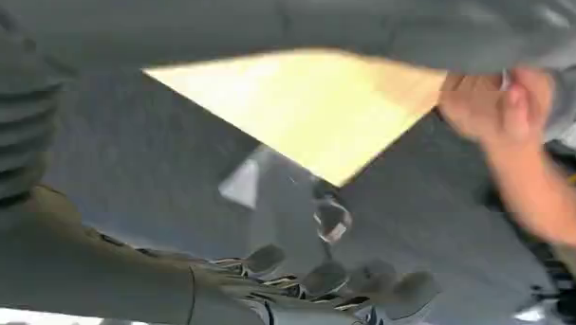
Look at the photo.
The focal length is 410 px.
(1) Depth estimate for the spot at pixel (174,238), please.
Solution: 1.701 m
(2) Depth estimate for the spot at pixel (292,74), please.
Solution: 0.447 m
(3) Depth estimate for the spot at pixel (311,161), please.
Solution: 0.538 m
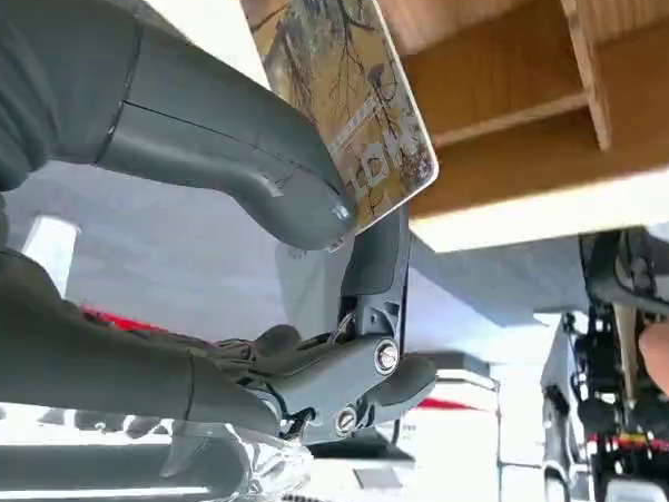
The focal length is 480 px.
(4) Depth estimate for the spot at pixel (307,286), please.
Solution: 1.209 m
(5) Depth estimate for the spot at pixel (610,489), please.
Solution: 1.487 m
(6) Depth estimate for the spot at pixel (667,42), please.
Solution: 0.172 m
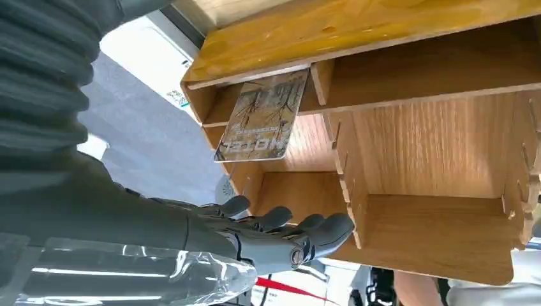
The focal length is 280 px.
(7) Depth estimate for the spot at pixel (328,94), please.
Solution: 0.163 m
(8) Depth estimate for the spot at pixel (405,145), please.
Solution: 0.202 m
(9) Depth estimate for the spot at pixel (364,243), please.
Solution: 0.224 m
